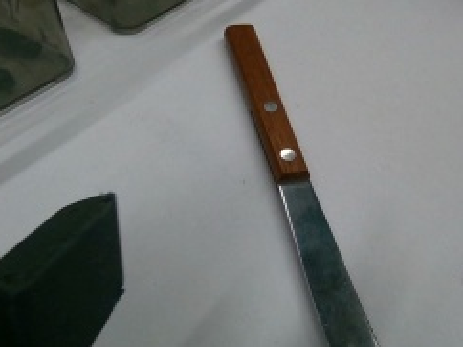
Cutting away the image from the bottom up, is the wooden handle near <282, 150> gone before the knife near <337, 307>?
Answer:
no
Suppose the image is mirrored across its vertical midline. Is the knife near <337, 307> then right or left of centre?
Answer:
left
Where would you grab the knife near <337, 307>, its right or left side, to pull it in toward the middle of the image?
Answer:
left
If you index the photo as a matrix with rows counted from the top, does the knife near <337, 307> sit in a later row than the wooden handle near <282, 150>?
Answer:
yes
